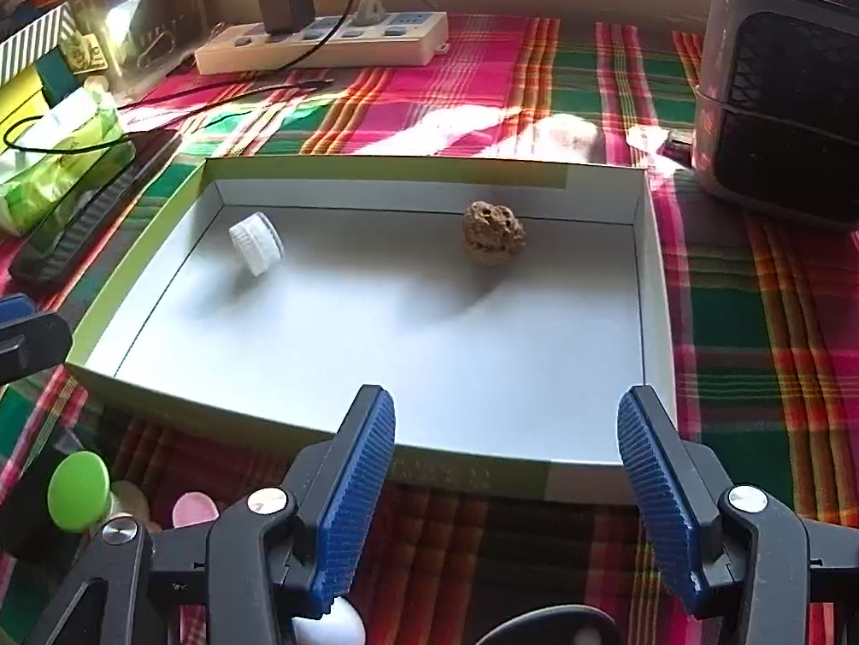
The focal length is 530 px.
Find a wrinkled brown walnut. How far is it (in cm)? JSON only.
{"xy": [495, 231], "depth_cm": 22.5}
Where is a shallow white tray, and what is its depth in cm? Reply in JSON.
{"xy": [656, 308], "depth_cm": 19.2}
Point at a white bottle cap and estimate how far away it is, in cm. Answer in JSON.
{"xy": [255, 244], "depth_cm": 22.8}
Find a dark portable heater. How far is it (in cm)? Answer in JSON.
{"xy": [805, 94], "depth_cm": 20.8}
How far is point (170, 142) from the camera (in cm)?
32.6
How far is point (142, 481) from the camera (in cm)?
16.4
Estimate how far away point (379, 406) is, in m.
0.107
